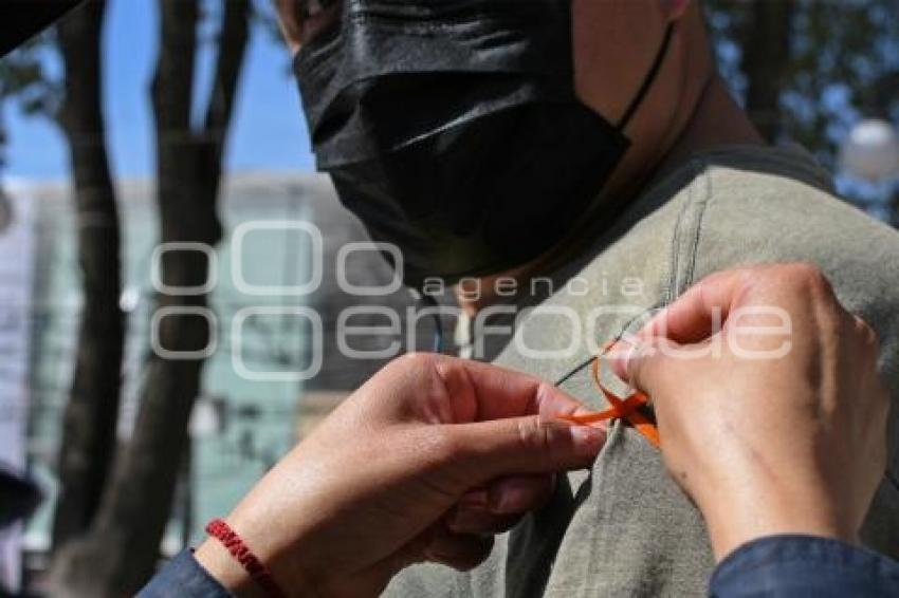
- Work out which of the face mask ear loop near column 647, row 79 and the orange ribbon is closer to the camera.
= orange ribbon
